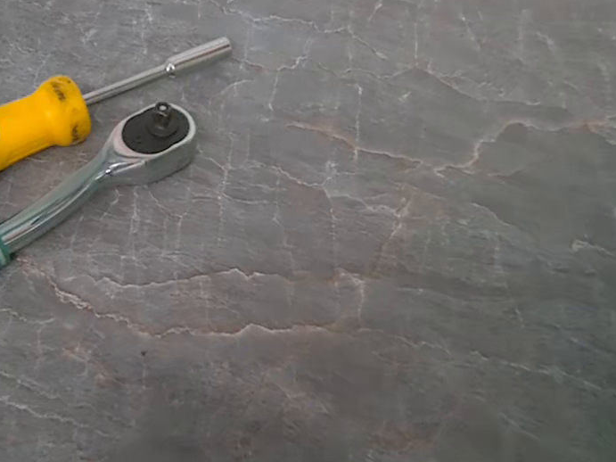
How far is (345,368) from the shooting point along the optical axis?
0.212 m

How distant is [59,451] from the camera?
0.179m

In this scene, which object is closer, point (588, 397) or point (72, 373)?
point (72, 373)

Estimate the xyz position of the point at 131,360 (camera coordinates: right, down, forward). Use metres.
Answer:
(-0.062, 0.042, 0.199)

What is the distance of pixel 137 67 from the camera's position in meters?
0.274

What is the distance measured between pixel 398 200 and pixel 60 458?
158 millimetres

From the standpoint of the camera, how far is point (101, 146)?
9.61 inches

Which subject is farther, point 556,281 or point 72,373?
point 556,281

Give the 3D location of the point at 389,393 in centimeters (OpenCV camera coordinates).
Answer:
(2.5, 5.1, 20.9)

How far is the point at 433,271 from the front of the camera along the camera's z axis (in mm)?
239

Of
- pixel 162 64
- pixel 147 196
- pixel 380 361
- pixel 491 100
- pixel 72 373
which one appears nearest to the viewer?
pixel 72 373

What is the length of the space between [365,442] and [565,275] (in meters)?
0.104

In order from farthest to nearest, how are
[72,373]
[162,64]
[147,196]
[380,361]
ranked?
[162,64] > [147,196] > [380,361] > [72,373]

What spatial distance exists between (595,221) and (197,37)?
0.191 m

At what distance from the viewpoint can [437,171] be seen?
26.6 cm

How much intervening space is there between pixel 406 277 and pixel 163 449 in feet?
0.351

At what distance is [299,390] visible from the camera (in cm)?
20.4

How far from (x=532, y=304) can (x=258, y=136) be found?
12.4 cm

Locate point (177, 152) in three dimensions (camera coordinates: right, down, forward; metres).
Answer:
(-0.054, -0.030, 0.236)

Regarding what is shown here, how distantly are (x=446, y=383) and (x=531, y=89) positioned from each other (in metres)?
0.152

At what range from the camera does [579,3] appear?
1.134 feet

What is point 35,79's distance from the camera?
0.260 metres
